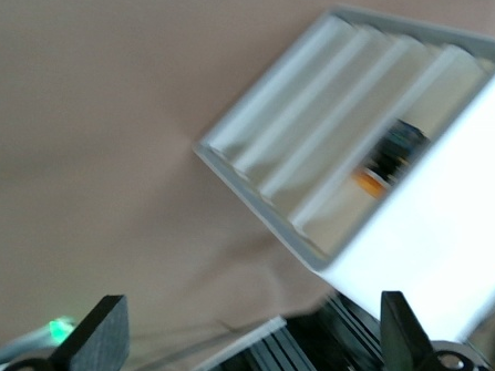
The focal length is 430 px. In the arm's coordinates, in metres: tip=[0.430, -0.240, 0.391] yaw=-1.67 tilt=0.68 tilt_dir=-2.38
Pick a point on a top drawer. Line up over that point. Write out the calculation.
Top drawer: at (390, 152)
Where the gripper would land: (81, 50)
Offset right in the image ≈ 0.233 m
Offset up in the image ≈ -0.087 m
Image right, in the arm's axes = (cos(yaw), sin(yaw)) = (cos(-1.67), sin(-1.67)) = (-0.099, -0.995)
Image up, in the arm's axes = (-sin(yaw), cos(yaw)) = (0.995, -0.099)
Move = offset right × image right + offset up × image up = 0.233 × (-0.099, -0.995) + (-0.087) × (0.995, -0.099) = (-0.110, -0.223) m
Goal = tip + move = (0.430, -0.240) + (-0.110, -0.223) = (0.320, -0.463) m
Distance to move = √((-0.110)² + (-0.223)²) = 0.249 m
Already lined up (within 0.02 m)? 0.249 ≥ 0.02, so no
